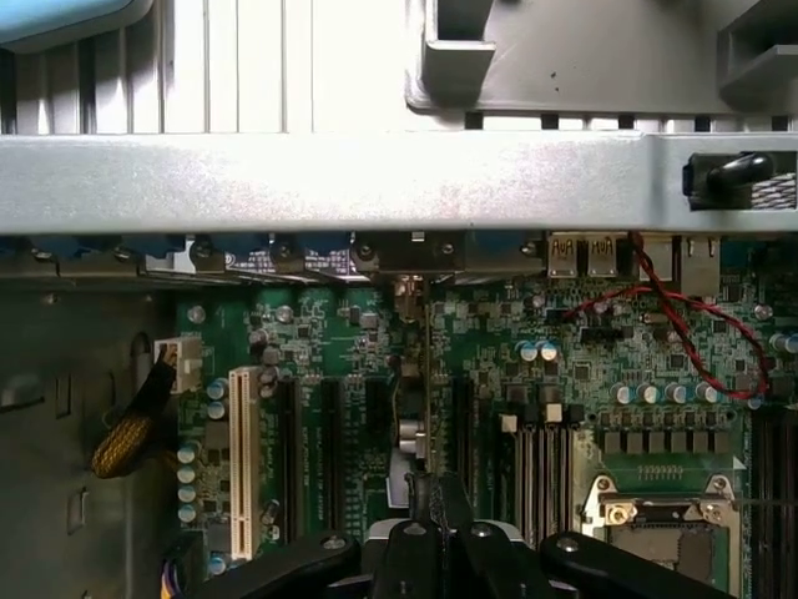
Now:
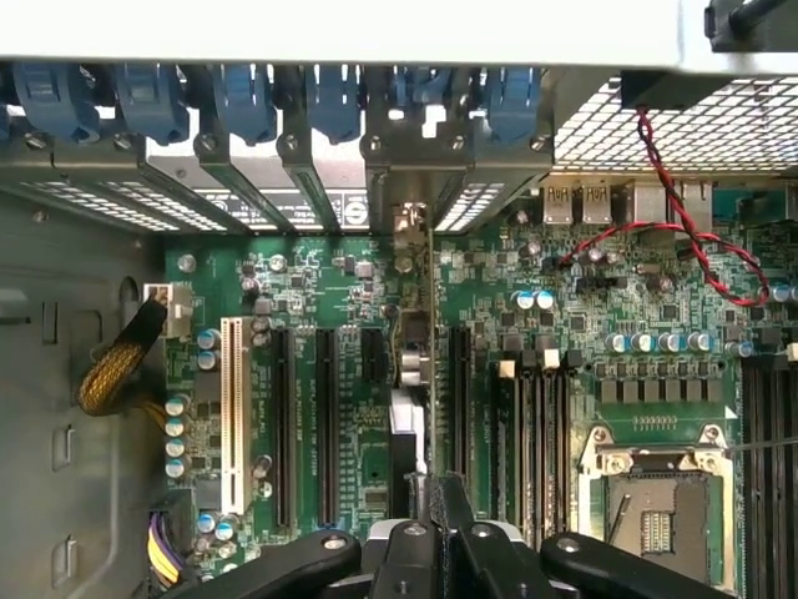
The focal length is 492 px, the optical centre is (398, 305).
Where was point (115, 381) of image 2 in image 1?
[125, 452]
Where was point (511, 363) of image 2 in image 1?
[513, 418]
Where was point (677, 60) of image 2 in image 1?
[654, 221]
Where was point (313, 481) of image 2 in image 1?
[320, 524]
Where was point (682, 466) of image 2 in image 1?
[687, 516]
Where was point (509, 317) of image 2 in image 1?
[513, 367]
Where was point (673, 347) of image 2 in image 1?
[680, 399]
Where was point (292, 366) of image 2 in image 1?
[298, 415]
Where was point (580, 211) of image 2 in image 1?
[585, 263]
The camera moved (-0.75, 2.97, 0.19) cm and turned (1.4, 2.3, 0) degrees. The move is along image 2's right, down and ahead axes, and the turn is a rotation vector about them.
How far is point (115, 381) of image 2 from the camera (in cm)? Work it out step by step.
Same point in image 1: (125, 452)
Lens distortion: small
Without the rotation = (125, 452) rotated by (-1.4, -2.3, 0) degrees = (96, 469)
Parallax in y = 469 − 381 = 88 px
Pixels from centre = 469 − 305 = 164 px
Depth = (focal length × move down − pixels from centre × move ahead) ÷ parallax = (492 × 2.97 − 164 × 0.19) ÷ 88 = (1461.24 − 31.16) ÷ 88 = 1430.08 ÷ 88 = 16.3 cm
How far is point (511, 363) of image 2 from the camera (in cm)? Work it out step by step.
Same point in image 1: (513, 418)
Lens distortion: small
Without the rotation = (513, 418) rotated by (-1.4, -2.3, 0) degrees = (493, 430)
Parallax in y = 430 − 363 = 67 px
Pixels from centre = 430 − 305 = 125 px
Depth = (focal length × move down − pixels from centre × move ahead) ÷ parallax = (492 × 2.97 − 125 × 0.19) ÷ 67 = (1461.24 − 23.75) ÷ 67 = 1437.49 ÷ 67 = 21.5 cm
